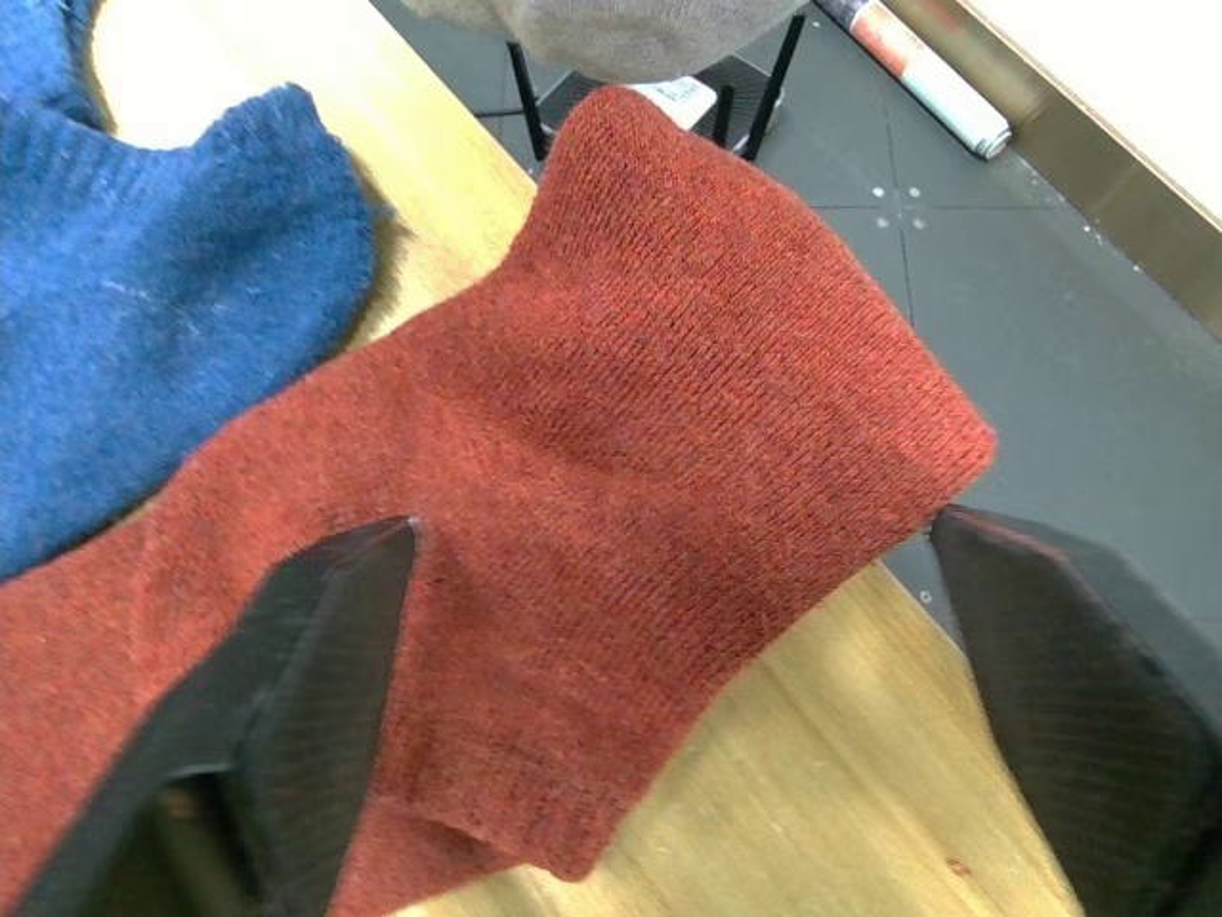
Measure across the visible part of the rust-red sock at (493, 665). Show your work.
Real size ~ 8.6 cm
Opposite edges: (274, 400), (621, 819)
Apparent size = sqrt((621 - 274)**2 + (819 - 400)**2) = 544 px
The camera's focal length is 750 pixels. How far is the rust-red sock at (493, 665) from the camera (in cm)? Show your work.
Distance = focal length * real size / apparent size = 750 * 8.6 / 544 = 11.9 cm
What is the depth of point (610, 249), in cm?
11.2
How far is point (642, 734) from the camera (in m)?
0.109
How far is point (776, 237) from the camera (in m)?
0.109
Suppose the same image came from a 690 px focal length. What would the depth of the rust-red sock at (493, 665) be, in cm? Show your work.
Distance = focal length * real size / apparent size = 690 * 8.6 / 544 = 10.9 cm
